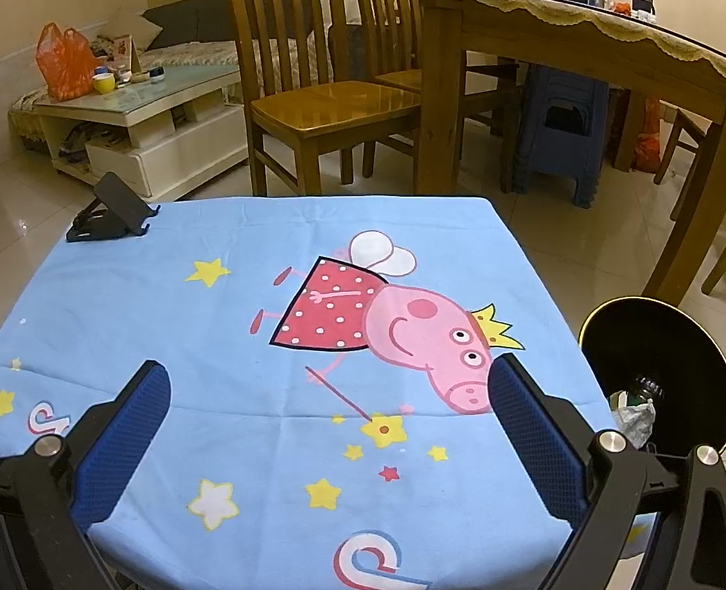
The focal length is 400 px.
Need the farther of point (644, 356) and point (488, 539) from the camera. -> Point (644, 356).
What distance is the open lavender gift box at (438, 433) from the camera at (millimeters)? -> Not found.
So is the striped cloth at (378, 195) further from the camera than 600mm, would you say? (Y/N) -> No striped cloth in view.
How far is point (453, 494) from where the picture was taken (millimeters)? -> Approx. 239mm.
